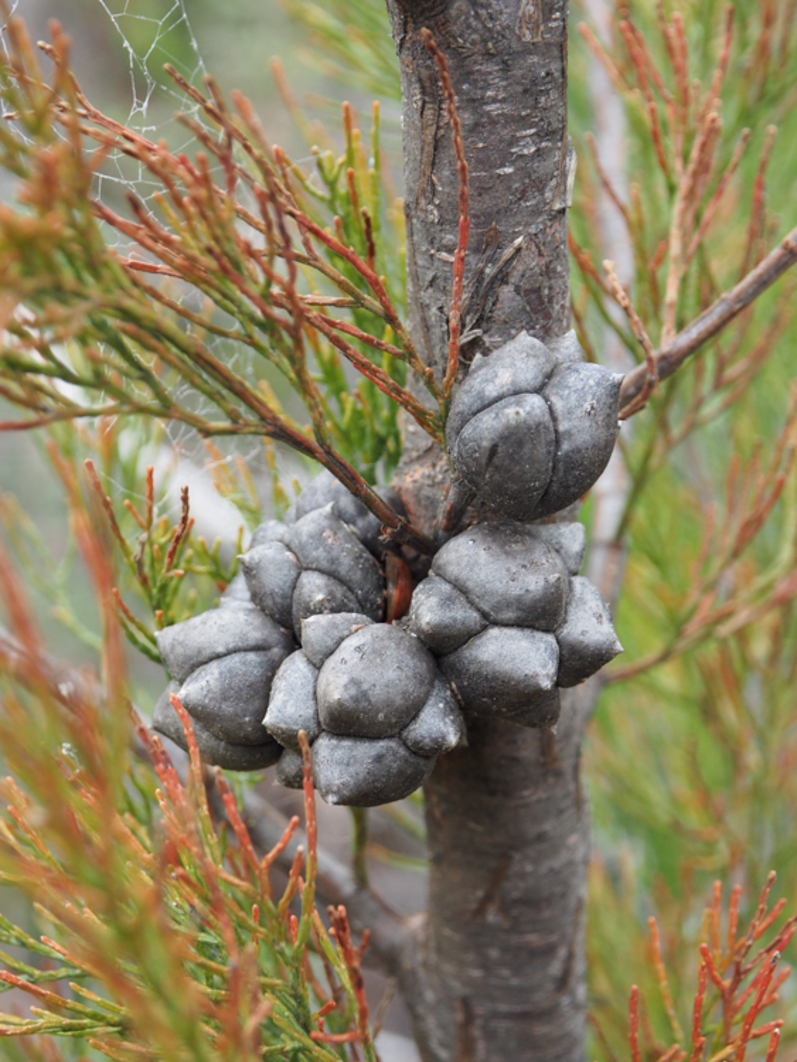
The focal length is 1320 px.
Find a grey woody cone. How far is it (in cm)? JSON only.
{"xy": [514, 618], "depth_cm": 15.3}
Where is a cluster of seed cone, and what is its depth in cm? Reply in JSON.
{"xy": [455, 613], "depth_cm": 15.4}
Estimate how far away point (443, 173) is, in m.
0.16
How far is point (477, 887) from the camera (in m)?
0.20
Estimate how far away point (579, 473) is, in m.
0.15
